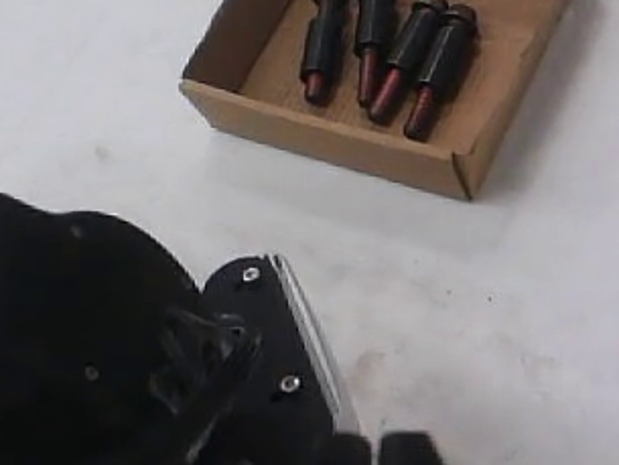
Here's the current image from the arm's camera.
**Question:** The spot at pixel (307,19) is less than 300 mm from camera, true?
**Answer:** No.

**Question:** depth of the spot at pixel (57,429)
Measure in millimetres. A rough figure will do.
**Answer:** 205 mm.

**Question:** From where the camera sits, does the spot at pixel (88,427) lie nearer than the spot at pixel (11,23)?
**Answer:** Yes.

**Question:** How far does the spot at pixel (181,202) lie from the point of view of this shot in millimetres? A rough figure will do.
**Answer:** 504 mm.

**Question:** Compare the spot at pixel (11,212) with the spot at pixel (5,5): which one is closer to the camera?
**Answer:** The spot at pixel (11,212).

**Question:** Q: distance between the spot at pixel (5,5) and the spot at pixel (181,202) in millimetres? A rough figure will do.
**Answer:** 207 mm.

